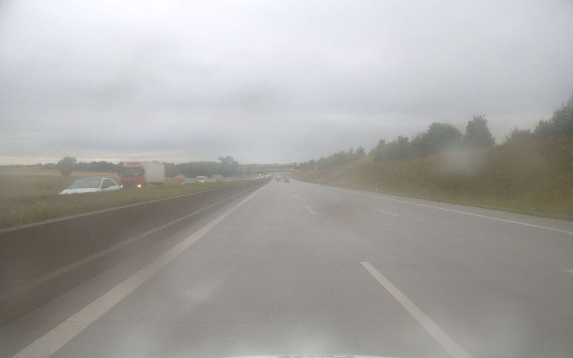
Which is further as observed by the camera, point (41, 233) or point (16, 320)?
point (41, 233)

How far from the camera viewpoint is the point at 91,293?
6.31 meters

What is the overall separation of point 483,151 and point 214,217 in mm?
43373

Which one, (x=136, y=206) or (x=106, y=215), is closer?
(x=106, y=215)

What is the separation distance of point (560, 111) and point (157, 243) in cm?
4539

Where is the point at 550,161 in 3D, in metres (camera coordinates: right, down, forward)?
(19.29, -1.02, 35.80)

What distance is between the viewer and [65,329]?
4.81 meters

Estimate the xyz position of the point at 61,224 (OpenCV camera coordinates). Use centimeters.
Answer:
(-309, 62, 649)

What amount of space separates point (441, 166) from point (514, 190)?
2679 centimetres

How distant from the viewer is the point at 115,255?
8.10 m

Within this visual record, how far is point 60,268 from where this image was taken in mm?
6279

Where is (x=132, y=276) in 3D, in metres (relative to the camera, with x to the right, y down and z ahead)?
(-2.41, 1.46, 7.33)

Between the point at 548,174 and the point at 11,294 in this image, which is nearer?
the point at 11,294

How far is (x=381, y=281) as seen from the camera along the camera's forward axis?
713 centimetres

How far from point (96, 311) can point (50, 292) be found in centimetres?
72

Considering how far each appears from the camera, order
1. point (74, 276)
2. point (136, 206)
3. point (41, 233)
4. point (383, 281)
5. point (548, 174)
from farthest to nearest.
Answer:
point (548, 174) > point (136, 206) > point (383, 281) > point (74, 276) > point (41, 233)

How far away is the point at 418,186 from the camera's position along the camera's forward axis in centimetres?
5341

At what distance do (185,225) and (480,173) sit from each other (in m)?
36.0

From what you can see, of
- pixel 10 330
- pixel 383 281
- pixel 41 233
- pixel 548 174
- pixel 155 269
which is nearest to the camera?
pixel 10 330

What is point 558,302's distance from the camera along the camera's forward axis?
6073mm

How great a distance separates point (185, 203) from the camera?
15.0 meters

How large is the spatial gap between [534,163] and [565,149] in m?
3.13

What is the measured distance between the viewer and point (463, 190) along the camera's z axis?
41028 millimetres
